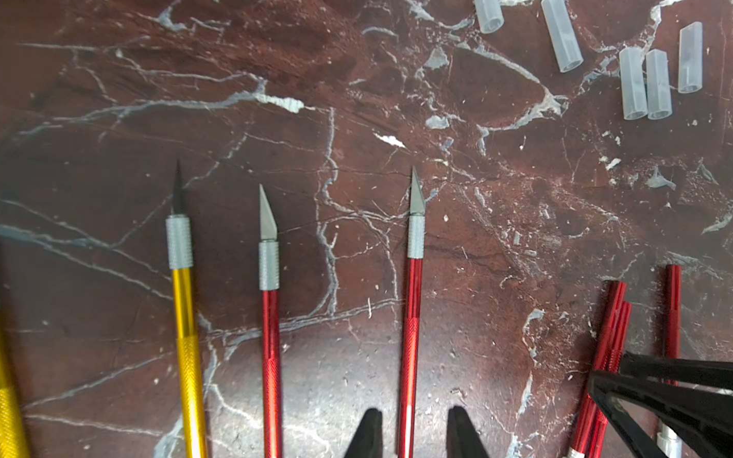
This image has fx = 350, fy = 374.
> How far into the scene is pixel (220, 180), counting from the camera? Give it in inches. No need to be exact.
Approx. 6 in.
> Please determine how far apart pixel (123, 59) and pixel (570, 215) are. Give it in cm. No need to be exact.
Approx. 23 cm.
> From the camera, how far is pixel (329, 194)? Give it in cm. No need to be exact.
Approx. 17 cm.
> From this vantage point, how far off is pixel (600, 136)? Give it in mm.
Approx. 196 mm.
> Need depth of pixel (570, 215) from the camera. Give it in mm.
Approx. 191 mm.
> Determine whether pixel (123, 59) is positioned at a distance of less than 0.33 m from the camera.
Yep.
